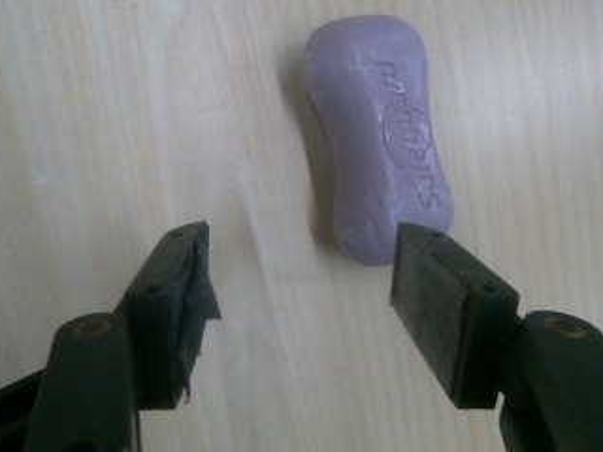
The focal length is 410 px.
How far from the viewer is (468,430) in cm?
22.0

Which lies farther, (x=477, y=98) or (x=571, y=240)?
(x=571, y=240)

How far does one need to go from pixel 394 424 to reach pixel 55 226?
0.171 meters

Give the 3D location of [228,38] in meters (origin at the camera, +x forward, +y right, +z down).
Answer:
(0.153, -0.028, -0.071)

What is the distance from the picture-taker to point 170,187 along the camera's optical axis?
0.481ft

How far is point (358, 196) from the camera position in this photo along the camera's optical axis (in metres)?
0.148

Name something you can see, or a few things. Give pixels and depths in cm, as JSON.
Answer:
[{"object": "purple soap bar", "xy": [379, 132], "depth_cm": 14.3}]

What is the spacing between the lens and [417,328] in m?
0.093

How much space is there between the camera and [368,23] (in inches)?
5.79

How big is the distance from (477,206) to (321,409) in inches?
4.92

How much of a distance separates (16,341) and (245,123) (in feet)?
0.366

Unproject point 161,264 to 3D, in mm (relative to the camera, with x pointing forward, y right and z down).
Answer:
(80, -28, 8)

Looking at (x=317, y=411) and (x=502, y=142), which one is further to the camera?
(x=502, y=142)

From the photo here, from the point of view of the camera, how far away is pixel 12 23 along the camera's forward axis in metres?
0.122

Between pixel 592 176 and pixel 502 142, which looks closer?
pixel 502 142

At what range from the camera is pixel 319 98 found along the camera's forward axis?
15.0cm

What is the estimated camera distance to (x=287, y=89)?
0.541 feet

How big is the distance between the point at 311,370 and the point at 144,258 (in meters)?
0.086
